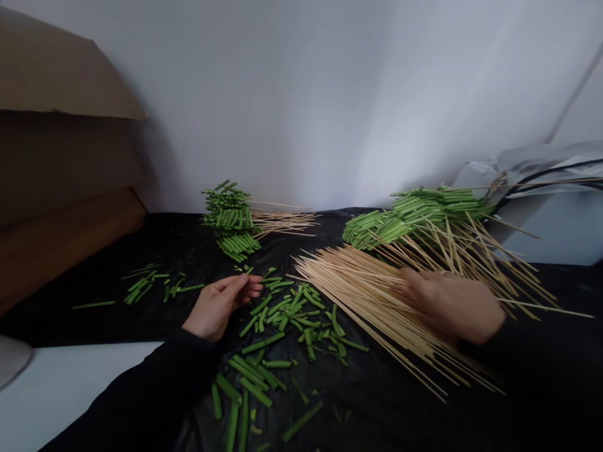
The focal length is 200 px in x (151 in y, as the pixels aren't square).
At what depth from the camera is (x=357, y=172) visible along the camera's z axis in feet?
1.90

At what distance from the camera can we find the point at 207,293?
0.874 feet

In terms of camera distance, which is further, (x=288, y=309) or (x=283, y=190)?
(x=283, y=190)

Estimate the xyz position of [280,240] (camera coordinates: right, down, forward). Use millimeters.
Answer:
(-57, 50, 515)

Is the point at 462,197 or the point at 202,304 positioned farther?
the point at 462,197

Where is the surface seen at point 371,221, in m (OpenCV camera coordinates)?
(0.156, -0.012, 0.449)

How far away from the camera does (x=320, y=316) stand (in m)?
0.31

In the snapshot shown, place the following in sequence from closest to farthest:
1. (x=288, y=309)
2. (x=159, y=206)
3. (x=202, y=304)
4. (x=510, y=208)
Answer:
(x=202, y=304)
(x=288, y=309)
(x=510, y=208)
(x=159, y=206)

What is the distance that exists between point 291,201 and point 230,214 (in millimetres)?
239

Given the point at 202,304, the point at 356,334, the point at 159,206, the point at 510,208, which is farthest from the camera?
the point at 159,206

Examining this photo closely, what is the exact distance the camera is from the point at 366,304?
0.33 meters

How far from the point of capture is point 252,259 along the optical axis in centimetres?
44.3

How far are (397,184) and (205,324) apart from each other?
64.1 cm

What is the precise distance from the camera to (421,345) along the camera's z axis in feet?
0.89

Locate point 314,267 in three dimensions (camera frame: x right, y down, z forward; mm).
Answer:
(27, 117, 415)

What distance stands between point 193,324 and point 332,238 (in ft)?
1.24

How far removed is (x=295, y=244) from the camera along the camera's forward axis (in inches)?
19.49

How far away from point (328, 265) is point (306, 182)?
13.08 inches

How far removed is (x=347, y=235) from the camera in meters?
0.49

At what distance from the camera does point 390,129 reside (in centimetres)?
50.4

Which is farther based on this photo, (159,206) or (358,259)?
(159,206)

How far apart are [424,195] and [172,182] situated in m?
0.63

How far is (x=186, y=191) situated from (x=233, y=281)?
1.390 ft
